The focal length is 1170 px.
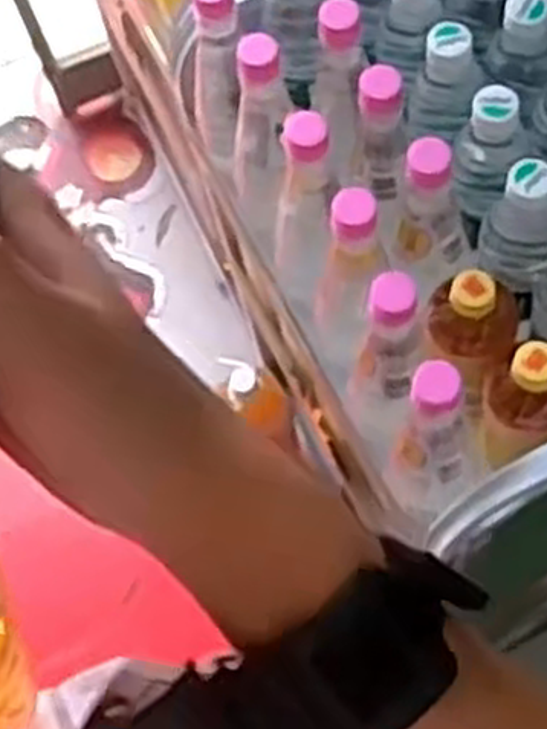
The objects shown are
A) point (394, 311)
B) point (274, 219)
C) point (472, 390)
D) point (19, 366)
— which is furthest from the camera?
point (274, 219)

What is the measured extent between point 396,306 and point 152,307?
98.5 cm

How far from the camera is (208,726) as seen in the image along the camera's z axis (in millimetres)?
300

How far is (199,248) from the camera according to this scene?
1.734m

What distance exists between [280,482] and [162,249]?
1.479m

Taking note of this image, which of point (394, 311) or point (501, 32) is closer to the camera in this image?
point (394, 311)

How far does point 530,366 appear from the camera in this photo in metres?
0.786

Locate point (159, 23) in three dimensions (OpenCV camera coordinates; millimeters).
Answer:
(-103, -309, 1045)

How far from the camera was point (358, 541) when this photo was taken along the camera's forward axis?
0.962 ft

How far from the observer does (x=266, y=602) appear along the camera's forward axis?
11.72 inches

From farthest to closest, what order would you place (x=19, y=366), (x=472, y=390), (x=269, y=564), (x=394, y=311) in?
(x=472, y=390)
(x=394, y=311)
(x=269, y=564)
(x=19, y=366)

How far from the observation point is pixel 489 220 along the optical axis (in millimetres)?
831

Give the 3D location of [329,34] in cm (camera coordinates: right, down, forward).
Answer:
(4.1, -24.5, 85.0)

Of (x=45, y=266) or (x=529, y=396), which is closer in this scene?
(x=45, y=266)

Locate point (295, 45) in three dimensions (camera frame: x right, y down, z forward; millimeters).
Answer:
(18, -258, 929)

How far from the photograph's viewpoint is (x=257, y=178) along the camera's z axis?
3.090 ft

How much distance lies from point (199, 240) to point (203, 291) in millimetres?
83

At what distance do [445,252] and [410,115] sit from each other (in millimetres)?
119

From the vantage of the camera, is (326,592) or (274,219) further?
(274,219)

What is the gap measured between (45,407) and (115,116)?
160.6 centimetres

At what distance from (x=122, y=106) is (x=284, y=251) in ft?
3.117

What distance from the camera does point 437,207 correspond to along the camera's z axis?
81.5 cm

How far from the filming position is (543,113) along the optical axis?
0.855 m
